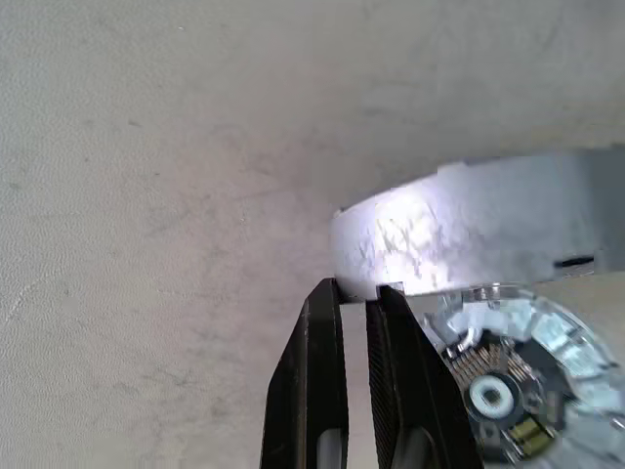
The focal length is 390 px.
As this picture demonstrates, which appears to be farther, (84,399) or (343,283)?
(84,399)

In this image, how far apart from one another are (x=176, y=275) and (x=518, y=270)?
0.119 metres

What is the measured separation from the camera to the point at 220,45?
129mm

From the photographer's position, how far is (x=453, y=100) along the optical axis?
0.461 ft

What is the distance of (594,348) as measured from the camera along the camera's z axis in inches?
4.68

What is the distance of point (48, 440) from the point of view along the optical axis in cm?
15.9

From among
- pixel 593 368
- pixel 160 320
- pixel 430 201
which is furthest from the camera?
pixel 160 320

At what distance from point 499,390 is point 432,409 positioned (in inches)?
2.97

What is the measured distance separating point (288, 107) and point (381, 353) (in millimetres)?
93

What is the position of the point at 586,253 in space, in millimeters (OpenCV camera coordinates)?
(46, 4, 62)

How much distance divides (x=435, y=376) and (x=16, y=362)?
0.158 m

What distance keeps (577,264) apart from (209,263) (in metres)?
0.119

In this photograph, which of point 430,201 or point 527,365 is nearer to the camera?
point 430,201

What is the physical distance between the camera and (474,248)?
0.068m

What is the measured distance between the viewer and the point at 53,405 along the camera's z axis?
0.507ft

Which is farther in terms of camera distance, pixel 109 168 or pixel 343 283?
pixel 109 168

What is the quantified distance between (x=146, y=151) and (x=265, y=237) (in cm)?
5.2

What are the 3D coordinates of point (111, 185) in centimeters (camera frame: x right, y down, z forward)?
(-6.9, -1.7, 13.5)

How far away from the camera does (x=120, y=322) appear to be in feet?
0.487

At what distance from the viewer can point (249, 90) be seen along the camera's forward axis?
0.132 meters

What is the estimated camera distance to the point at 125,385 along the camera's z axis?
15.8 cm

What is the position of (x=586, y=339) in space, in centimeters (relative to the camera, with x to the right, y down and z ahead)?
(8.7, 3.4, 11.9)

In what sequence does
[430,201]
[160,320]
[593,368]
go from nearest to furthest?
1. [430,201]
2. [593,368]
3. [160,320]
